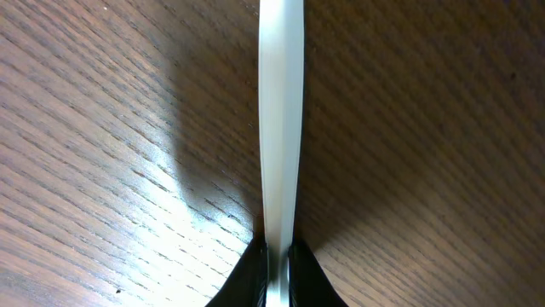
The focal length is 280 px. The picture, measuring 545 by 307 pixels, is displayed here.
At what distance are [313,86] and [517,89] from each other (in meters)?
0.057

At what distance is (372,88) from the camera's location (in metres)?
0.076

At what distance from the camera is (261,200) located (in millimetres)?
89

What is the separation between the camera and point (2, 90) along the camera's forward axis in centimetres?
7.5

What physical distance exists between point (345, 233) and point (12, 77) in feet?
0.356

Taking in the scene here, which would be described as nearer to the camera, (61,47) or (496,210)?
(61,47)

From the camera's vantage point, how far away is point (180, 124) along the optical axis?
3.12 inches

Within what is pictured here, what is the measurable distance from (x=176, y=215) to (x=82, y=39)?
0.056m

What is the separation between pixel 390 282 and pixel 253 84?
0.089 metres

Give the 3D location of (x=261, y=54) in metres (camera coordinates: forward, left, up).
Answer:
(0.071, 0.003, 0.026)

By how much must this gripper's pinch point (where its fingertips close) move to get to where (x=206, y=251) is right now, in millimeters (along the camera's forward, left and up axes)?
(2, 23, -1)

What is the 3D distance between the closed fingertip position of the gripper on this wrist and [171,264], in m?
0.037

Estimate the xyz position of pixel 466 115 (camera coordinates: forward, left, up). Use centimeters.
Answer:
(7.9, -5.5, 1.1)

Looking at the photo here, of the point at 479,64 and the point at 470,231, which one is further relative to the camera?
the point at 470,231

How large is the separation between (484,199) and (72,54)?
0.131 metres

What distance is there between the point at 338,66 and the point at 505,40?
44mm

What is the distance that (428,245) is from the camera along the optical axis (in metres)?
0.097

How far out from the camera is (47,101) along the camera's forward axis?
0.077 metres

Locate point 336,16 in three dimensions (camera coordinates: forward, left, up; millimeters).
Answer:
(69, -15, 34)

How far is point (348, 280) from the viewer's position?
103 millimetres

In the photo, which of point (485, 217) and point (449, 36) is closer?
point (449, 36)

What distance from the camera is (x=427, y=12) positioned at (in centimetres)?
6.9

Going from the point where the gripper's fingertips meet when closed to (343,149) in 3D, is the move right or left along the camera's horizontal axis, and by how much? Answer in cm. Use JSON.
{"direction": "right", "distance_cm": 2.1}

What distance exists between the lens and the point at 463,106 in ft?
0.257
